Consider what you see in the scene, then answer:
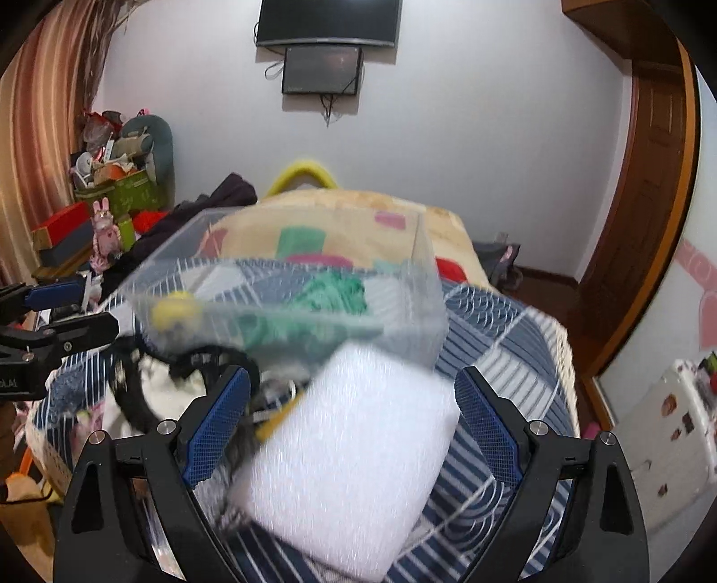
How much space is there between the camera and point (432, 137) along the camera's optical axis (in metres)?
1.274

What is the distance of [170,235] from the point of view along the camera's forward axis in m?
0.670

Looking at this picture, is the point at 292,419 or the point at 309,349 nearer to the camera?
the point at 292,419

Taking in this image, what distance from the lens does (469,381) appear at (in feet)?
0.315

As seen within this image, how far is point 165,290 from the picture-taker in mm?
236

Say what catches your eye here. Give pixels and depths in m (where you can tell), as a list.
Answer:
- box [421,269]
- ball [175,310]: 0.170 m
- white foam block [354,471]: 0.104 m

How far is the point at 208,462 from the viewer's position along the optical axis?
0.066 m

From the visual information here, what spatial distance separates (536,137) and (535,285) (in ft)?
3.366

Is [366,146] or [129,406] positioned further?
[366,146]

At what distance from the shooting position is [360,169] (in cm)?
141.7

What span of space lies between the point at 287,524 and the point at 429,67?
1.666m

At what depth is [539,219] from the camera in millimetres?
1482

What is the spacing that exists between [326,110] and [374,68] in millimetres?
352

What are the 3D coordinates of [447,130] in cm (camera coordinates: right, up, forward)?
(52.3, 91.1, 123.9)

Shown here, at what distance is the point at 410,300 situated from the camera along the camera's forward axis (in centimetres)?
26.7

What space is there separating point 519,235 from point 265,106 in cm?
174.6

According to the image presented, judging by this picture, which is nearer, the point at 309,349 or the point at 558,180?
the point at 309,349

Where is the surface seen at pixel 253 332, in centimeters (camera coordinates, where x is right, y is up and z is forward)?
(-6.3, -2.2, 17.2)
